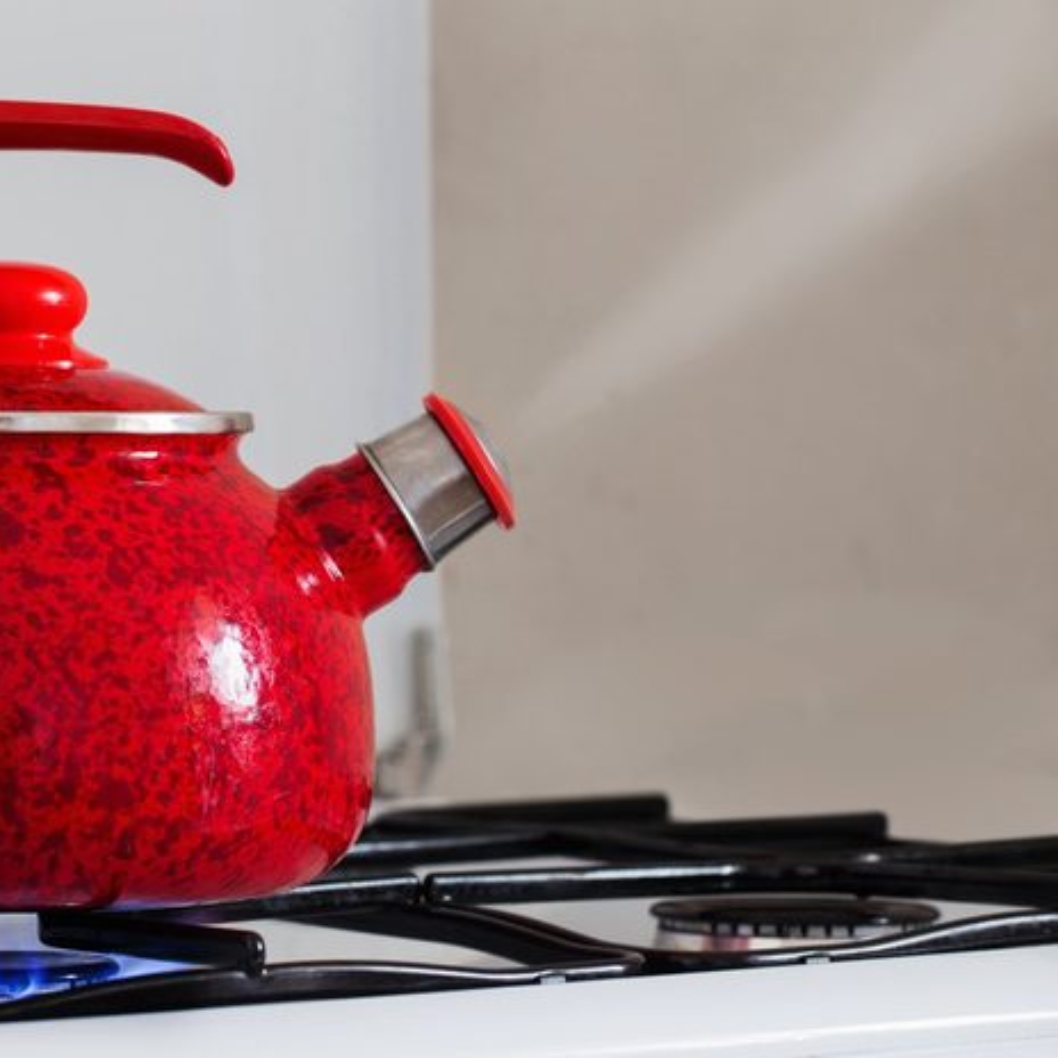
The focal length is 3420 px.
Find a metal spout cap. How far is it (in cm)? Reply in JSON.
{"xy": [443, 477], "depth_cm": 102.6}
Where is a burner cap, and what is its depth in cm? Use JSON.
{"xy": [783, 920], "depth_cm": 108.8}
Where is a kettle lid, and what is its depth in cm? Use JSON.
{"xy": [1, 368], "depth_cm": 99.1}
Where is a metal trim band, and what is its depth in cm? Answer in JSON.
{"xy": [5, 420], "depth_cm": 95.9}
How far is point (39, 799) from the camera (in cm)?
92.3
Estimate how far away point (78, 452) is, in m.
0.970
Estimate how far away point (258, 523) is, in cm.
98.9
